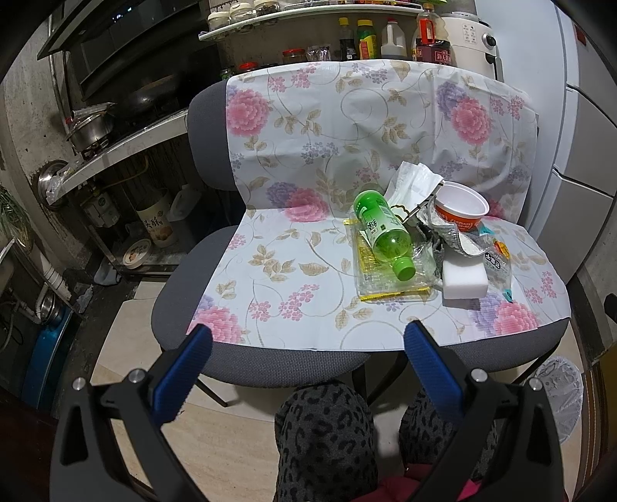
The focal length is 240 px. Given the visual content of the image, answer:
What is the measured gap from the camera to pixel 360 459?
0.235m

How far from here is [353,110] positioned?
0.391 metres

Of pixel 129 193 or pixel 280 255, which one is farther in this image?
pixel 129 193

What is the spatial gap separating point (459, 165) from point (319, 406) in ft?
1.777

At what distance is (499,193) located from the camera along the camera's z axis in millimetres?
435

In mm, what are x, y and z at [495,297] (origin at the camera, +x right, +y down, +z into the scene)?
(322, 63, 311)

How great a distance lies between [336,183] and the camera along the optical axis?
49.2 cm

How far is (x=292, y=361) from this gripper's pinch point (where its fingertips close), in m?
0.202

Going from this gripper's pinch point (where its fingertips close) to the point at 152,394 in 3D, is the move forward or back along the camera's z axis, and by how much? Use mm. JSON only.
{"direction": "back", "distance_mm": 72}

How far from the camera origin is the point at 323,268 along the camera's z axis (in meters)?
0.413

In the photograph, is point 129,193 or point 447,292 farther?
point 129,193

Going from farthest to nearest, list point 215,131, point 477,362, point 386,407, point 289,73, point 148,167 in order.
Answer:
point 148,167, point 386,407, point 215,131, point 289,73, point 477,362

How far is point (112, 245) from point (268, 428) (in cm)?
158.2

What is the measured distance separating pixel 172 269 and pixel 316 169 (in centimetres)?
92.3

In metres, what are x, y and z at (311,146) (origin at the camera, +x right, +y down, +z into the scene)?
(0.007, -0.230, 0.443)

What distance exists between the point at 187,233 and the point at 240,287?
696mm

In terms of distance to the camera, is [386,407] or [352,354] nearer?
[352,354]

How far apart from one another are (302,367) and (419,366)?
0.236 meters

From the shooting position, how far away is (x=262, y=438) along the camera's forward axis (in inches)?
23.16

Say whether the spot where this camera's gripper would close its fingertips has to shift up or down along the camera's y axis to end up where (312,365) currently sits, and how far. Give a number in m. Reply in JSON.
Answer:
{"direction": "down", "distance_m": 0.106}

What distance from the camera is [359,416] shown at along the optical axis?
28.5cm

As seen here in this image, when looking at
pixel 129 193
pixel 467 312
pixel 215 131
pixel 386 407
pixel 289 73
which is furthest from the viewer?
pixel 129 193

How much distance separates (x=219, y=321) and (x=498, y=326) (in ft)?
1.487

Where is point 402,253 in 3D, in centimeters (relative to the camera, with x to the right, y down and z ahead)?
(14.1, -1.1, 33.6)

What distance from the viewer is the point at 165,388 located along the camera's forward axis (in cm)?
6.3

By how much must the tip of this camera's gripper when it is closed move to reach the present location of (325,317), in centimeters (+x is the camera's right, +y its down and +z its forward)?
(2.6, 4.8, 21.0)

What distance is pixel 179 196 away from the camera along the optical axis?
91.7cm
